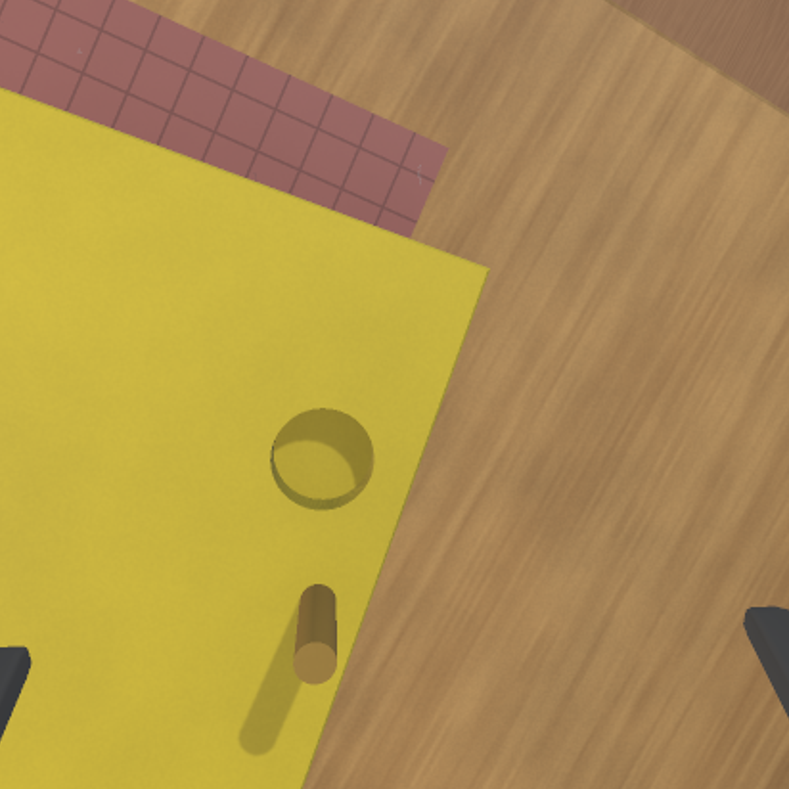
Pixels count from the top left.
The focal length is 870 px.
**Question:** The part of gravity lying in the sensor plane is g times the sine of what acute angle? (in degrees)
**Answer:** 9 deg

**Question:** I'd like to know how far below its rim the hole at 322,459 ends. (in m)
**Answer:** 0.008 m

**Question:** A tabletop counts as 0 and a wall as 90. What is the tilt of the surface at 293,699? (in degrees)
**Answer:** 0 deg

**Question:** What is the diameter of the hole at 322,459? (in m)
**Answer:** 0.019 m

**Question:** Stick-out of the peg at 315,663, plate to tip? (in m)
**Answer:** 0.027 m

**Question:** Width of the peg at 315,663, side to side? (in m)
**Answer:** 0.007 m

